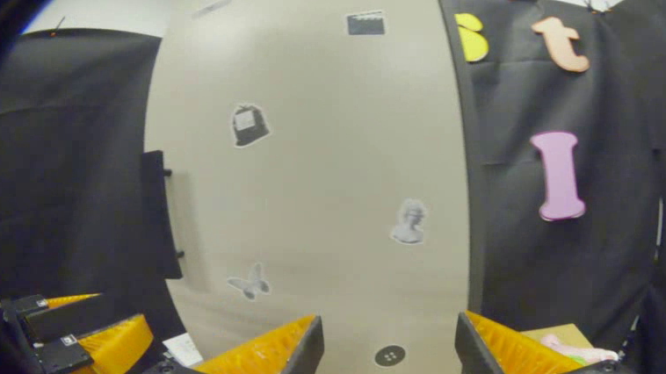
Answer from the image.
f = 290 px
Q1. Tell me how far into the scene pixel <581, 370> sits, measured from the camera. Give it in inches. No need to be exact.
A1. 2 inches

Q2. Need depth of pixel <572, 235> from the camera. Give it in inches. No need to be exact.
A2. 24 inches

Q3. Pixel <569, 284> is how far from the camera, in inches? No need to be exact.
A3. 23 inches

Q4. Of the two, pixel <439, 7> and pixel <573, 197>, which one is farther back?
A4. Pixel <573, 197>

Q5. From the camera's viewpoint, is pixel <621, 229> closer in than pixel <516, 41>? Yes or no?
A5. Yes

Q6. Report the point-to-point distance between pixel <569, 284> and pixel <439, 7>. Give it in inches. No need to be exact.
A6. 36 inches

